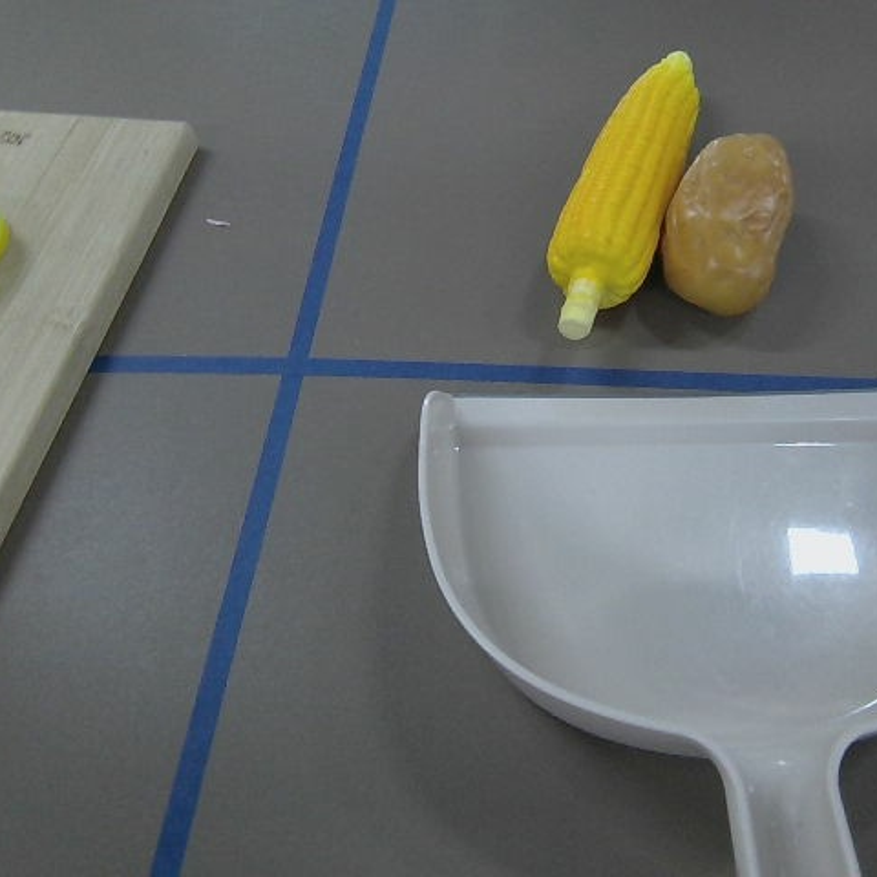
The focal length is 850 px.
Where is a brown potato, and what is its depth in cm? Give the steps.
Position in the image: (729, 211)
Opposite edges: (701, 307), (752, 134)
Size in pixels = √((752 - 701)² + (307 - 134)²) = 180 px
Physical size ≈ 8.8 cm
Depth = focal length · physical size / size in pixels = 850 · 8.8 / 180 = 41.6 cm
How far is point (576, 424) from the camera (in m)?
0.375
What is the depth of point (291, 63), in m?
0.514
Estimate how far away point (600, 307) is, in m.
0.406
